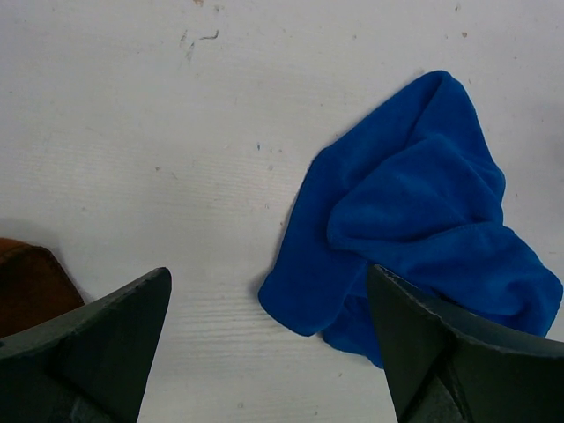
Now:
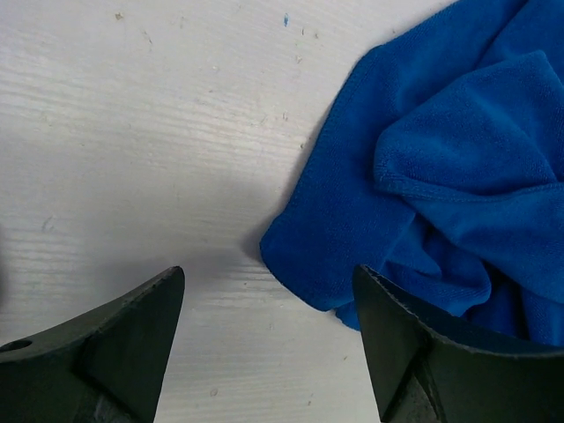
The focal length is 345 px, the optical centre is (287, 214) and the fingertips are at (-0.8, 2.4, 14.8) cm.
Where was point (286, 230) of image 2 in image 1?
[275, 282]
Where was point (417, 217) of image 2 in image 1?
[368, 262]
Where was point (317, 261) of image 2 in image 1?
[298, 301]
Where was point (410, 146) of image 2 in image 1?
[350, 216]
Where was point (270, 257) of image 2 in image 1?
[265, 302]
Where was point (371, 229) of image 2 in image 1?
[333, 275]
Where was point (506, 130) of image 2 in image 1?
[419, 193]
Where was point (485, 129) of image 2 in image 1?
[403, 194]
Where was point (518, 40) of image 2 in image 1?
[433, 122]
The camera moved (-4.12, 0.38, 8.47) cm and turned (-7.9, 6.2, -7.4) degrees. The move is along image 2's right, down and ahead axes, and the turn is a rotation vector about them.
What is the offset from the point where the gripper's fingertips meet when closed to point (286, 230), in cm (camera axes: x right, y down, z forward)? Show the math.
In image 1: (275, 282)
Lens distortion: small
Without the rotation = (275, 282) rotated by (7.9, -6.2, 7.4) degrees = (232, 230)
Disparity in x = 232 - 286 = -54 px
Pixels from centre = 232 - 287 = -55 px
Depth = (focal length * move right - pixels from centre * move ahead) / disparity = (345 * (-4.12) - (-55) * 8.47) / (-54) = (-1421.4 - (-465.85)) / (-54) = -955.55 / (-54) = 17.7 cm
Right of the camera = (x - centre x) * depth / focal length = (286 - 287) * 17.7 / 345 = -0.1 cm
Down from the camera = (y - centre y) * depth / focal length = (230 - 214) * 17.7 / 345 = 0.8 cm
Offset = (right, down, depth) - fingertips = (-0.1, 0.8, 17.7) - (-0.8, 2.4, 14.8) = (0.7, -1.6, 2.9) cm
Between the fingers? no
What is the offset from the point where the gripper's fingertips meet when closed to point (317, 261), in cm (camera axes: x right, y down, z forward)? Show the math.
In image 1: (298, 301)
Lens distortion: small
Without the rotation = (298, 301) rotated by (7.9, -6.2, 7.4) degrees = (253, 250)
Disparity in x = 253 - 317 = -64 px
Pixels from centre = 253 - 287 = -34 px
Depth = (focal length * move right - pixels from centre * move ahead) / disparity = (345 * (-4.12) - (-34) * 8.47) / (-64) = (-1421.4 - (-287.98)) / (-64) = -1133.42 / (-64) = 17.7 cm
Right of the camera = (x - centre x) * depth / focal length = (317 - 287) * 17.7 / 345 = 1.5 cm
Down from the camera = (y - centre y) * depth / focal length = (261 - 214) * 17.7 / 345 = 2.4 cm
Offset = (right, down, depth) - fingertips = (1.5, 2.4, 17.7) - (-0.8, 2.4, 14.8) = (2.3, 0.0, 2.9) cm
Between the fingers? no
